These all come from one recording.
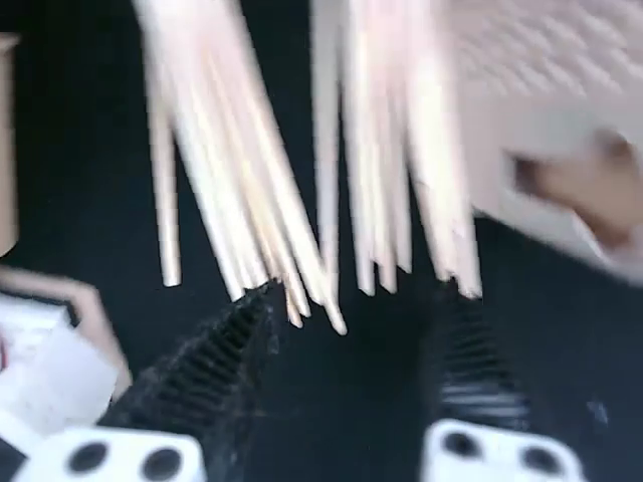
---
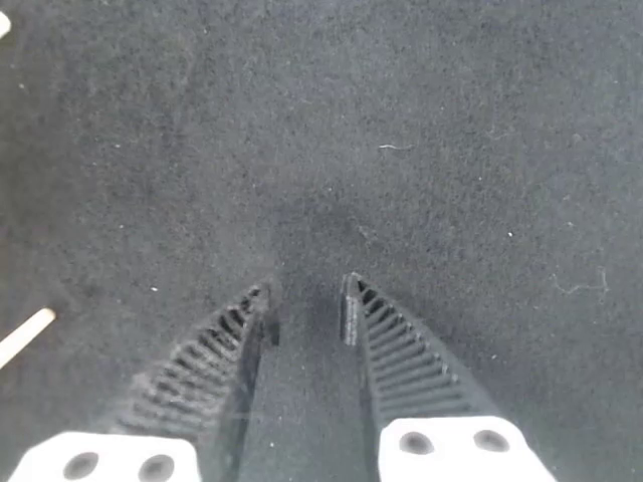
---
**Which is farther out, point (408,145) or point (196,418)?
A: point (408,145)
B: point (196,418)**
A: point (408,145)

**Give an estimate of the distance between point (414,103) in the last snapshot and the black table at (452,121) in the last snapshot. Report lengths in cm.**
1.3 cm

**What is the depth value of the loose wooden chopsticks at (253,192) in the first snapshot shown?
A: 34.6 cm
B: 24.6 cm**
B: 24.6 cm

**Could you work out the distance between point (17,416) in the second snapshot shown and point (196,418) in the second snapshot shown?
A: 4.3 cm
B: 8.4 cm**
B: 8.4 cm

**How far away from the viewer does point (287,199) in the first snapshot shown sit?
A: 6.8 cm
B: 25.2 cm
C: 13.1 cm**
B: 25.2 cm

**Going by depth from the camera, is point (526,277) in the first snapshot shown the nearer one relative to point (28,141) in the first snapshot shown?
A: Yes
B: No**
B: No

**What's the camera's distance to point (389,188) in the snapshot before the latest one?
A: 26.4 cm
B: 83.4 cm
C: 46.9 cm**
A: 26.4 cm

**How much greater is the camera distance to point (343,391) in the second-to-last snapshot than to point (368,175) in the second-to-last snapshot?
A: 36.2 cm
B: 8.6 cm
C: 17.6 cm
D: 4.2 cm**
D: 4.2 cm

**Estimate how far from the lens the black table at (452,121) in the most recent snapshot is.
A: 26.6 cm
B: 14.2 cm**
B: 14.2 cm

